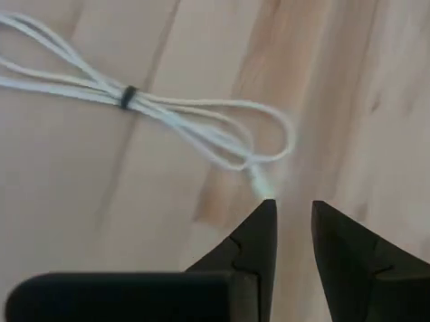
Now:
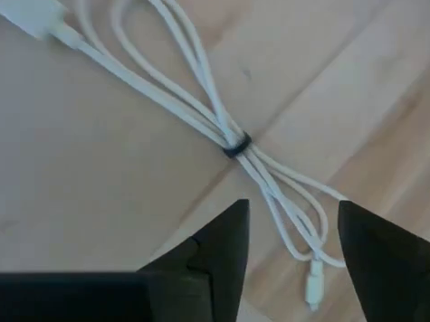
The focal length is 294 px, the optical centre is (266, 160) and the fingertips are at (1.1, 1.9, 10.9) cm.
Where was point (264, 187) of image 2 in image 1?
[170, 121]
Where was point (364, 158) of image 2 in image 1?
[255, 64]
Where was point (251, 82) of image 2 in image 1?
[116, 47]
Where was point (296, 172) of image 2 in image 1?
[195, 99]
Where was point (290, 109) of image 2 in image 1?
[164, 55]
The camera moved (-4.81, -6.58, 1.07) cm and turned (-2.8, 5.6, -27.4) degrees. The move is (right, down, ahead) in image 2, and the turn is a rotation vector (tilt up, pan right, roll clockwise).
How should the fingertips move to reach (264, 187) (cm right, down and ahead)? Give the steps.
Match in image 1: (170, 121)
Lens distortion: small
Corrected for the turn = (170, 121) rotated by (2.8, -5.6, 27.4) degrees = (171, 57)
Shift in y = 57 - 187 = -130 px
Pixels from centre = 57 - 160 = -103 px
Depth = (focal length * move down - pixels from centre * move ahead) / shift = (294 * (-6.58) - (-103) * 1.07) / (-130) = (-1934.52 - (-110.21)) / (-130) = -1824.31 / (-130) = 14.0 cm
Right of the camera = (x - centre x) * depth / focal length = (264 - 266) * 14.0 / 294 = -0.1 cm
Down from the camera = (y - centre y) * depth / focal length = (187 - 160) * 14.0 / 294 = 1.3 cm
From the fingertips = (right, down, depth) - fingertips = (-0.1, 1.3, 14.0) - (1.1, 1.9, 10.9) = (-1.2, -0.6, 3.1) cm
Between the fingers? no
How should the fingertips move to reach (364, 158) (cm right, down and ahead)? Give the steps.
Match in image 1: (255, 64)
Lens distortion: small
Corrected for the turn = (255, 64) rotated by (2.8, -5.6, 27.4) degrees = (277, 47)
Shift in y = 47 - 158 = -111 px
Pixels from centre = 47 - 160 = -113 px
Depth = (focal length * move down - pixels from centre * move ahead) / shift = (294 * (-6.58) - (-113) * 1.07) / (-111) = (-1934.52 - (-120.91)) / (-111) = -1813.61 / (-111) = 16.3 cm
Right of the camera = (x - centre x) * depth / focal length = (364 - 266) * 16.3 / 294 = 5.4 cm
Down from the camera = (y - centre y) * depth / focal length = (158 - 160) * 16.3 / 294 = -0.1 cm
From the fingertips = (right, down, depth) - fingertips = (5.4, -0.1, 16.3) - (1.1, 1.9, 10.9) = (4.3, -2.0, 5.4) cm
Between the fingers? no
